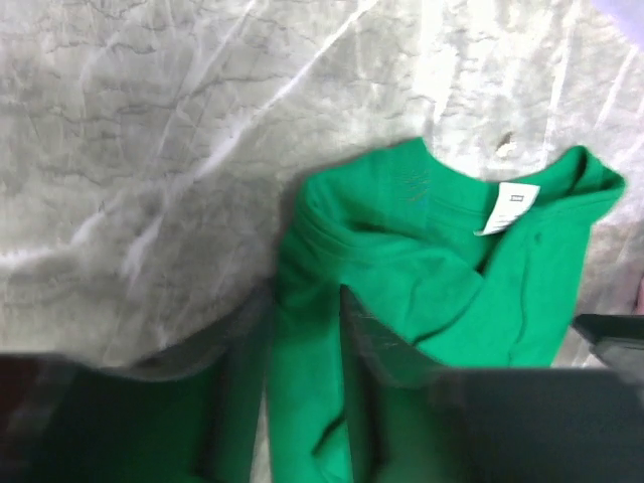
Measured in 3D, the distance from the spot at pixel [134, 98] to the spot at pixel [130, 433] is 3.8 in.
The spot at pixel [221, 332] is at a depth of 3.7 in.
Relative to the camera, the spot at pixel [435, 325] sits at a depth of 8.1 in.
